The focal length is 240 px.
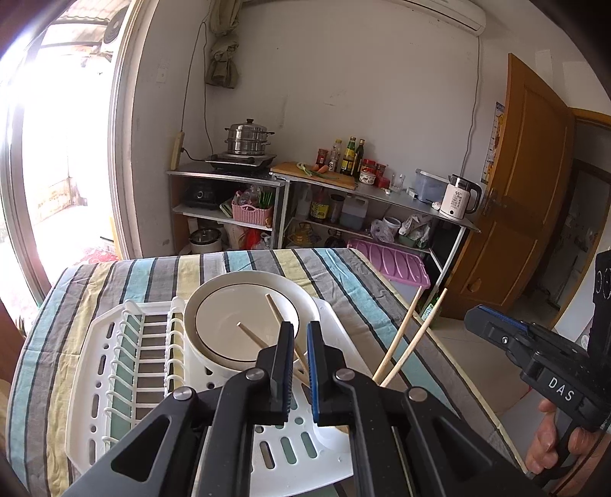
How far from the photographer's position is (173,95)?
89.6cm

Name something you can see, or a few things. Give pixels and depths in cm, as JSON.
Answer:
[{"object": "white bowl", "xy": [245, 317], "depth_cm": 27.3}, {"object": "white dish rack", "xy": [115, 367], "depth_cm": 20.8}, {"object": "striped tablecloth", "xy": [344, 276], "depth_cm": 48.8}]

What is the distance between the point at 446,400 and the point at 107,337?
20.01 inches

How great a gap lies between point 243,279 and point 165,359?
0.153 m

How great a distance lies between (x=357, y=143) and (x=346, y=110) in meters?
0.240

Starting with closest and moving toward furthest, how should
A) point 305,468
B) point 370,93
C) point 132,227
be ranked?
1. point 305,468
2. point 132,227
3. point 370,93

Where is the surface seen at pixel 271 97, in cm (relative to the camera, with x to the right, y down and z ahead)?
(-20.9, -114.5, 126.8)

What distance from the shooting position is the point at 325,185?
109.1 cm

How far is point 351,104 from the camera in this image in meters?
1.226

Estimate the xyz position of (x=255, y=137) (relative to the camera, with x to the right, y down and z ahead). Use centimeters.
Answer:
(-27.0, -73.7, 117.2)

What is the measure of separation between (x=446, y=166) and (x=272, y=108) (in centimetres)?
125.8

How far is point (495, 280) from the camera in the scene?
1.278 meters

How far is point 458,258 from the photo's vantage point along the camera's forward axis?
49.59 inches

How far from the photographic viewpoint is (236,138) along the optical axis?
1.157 meters

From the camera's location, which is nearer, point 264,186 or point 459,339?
point 264,186

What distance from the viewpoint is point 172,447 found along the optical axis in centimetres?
4.2

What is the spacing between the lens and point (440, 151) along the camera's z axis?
124.9cm
